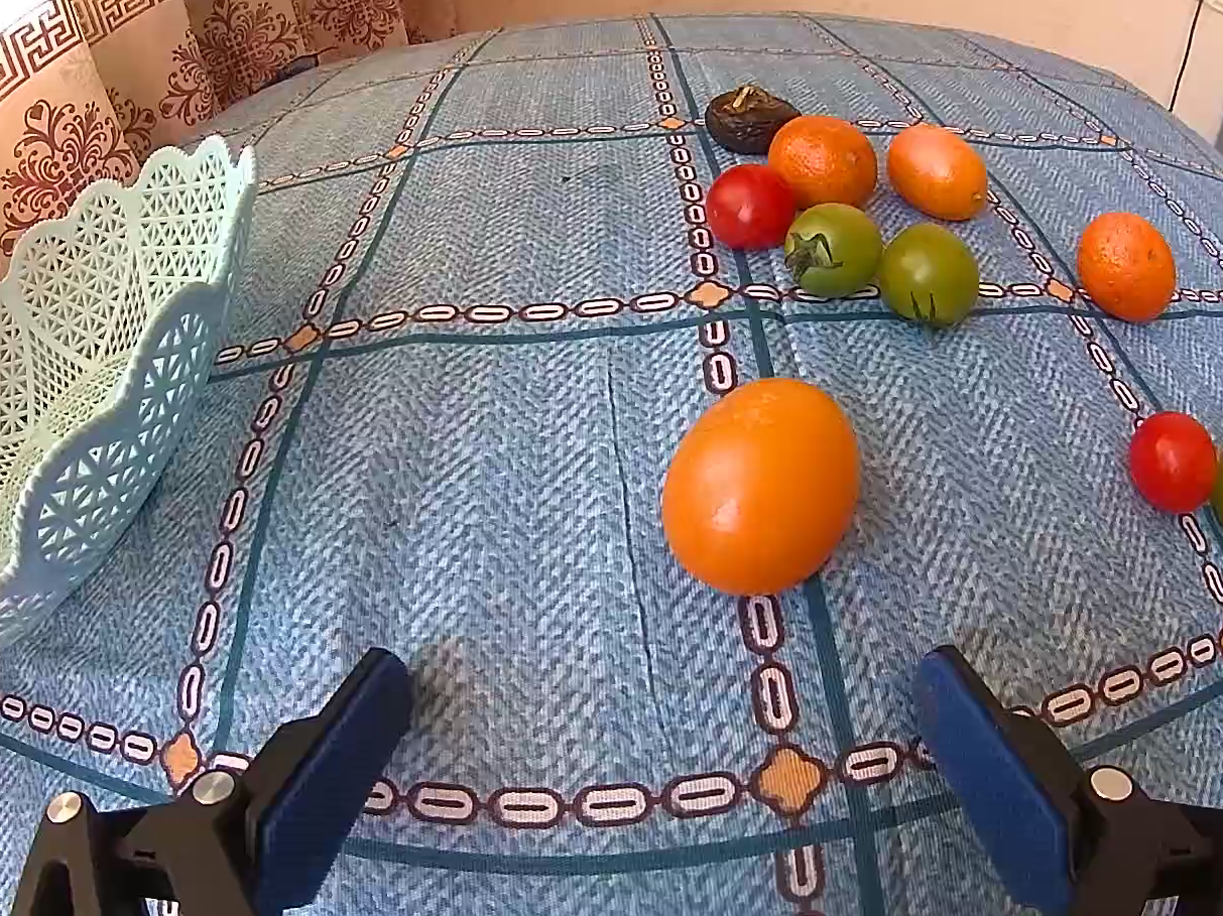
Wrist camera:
Should a gripper that must stay clear of the small red tomato at column 1170, row 451 avoid moving left from the smooth orange fruit at column 761, row 488, as seen by the camera?
A) no
B) yes
Answer: A)
Suppose the small red tomato at column 1170, row 451 got nudged directly toward the smooth orange fruit at column 761, row 488. Would it move to the right or left in the image?
A) left
B) right
Answer: A)
